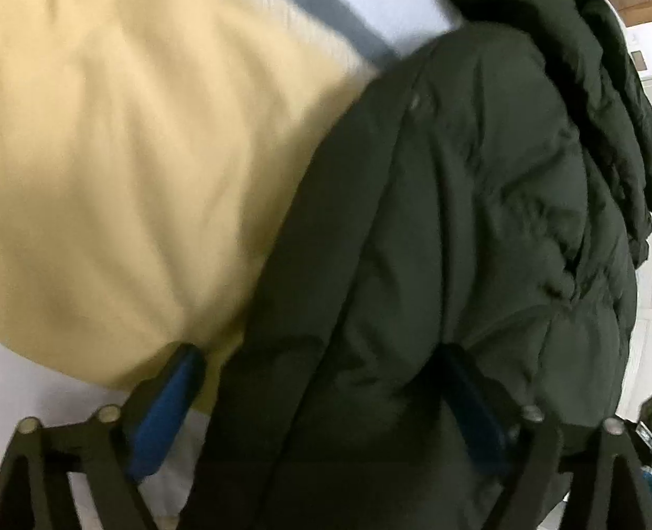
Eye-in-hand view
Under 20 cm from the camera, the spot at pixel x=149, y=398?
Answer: Yes
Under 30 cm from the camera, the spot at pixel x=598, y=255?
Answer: Yes
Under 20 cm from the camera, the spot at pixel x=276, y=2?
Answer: Yes
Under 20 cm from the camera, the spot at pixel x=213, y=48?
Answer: Yes
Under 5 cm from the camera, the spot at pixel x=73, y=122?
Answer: No
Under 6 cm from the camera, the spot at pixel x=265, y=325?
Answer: No
